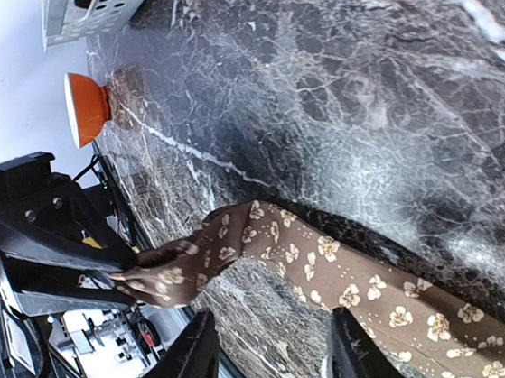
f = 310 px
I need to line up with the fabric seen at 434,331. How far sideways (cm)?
Right: 5.6cm

